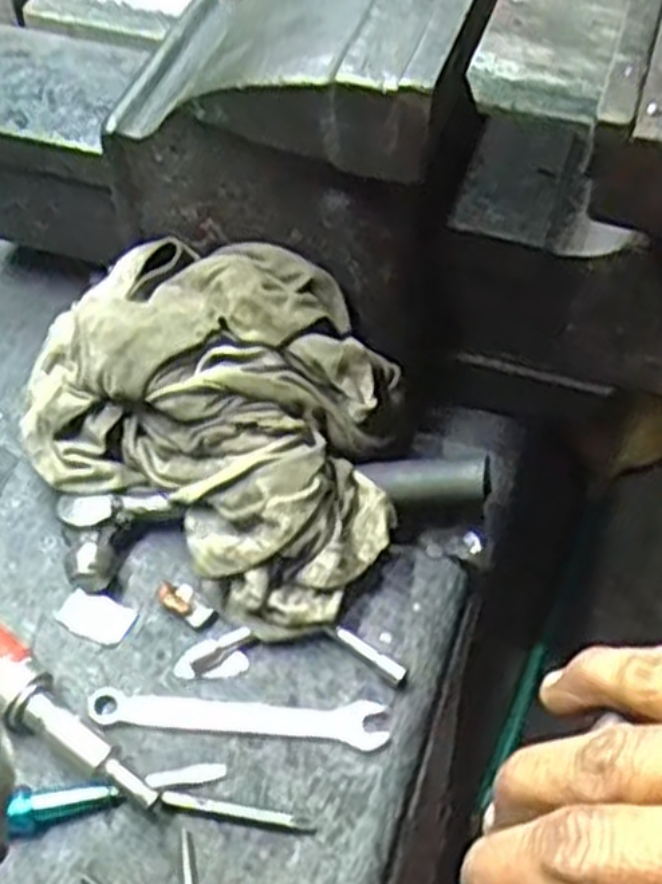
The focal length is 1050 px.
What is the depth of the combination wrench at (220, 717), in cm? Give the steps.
Edges: (86, 713), (390, 726)
Actual size across the line of sight ~ 16.0 cm
Size in pixels = sqrt((390 - 86)**2 + (726 - 713)**2) = 304 px
Distance = focal length * actual size / size in pixels = 1050 * 16.0 / 304 = 55.3 cm
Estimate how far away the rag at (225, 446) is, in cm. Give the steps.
Edges: (58, 314), (387, 547)
Actual size across the line of sight ~ 22.8 cm
Size in pixels = sqrt((387 - 58)**2 + (547 - 314)**2) = 403 px
Distance = focal length * actual size / size in pixels = 1050 * 22.8 / 403 = 59.4 cm
